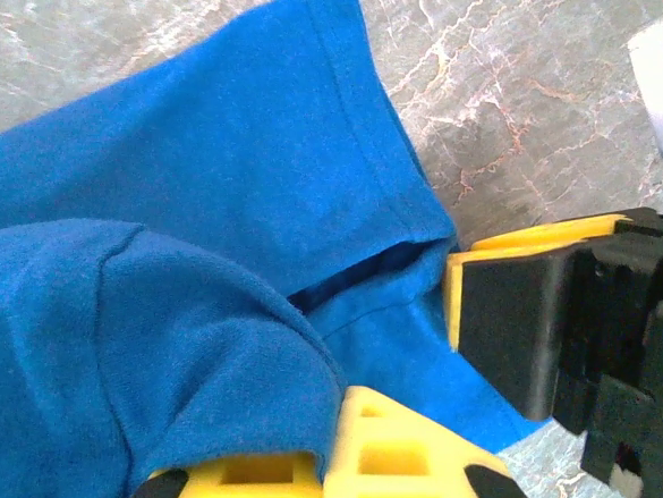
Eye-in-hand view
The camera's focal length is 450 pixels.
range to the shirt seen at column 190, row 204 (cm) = 18.2
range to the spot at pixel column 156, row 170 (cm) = 17.9
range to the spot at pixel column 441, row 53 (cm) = 19.8
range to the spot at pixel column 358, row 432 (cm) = 7.4
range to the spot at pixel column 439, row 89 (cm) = 19.9
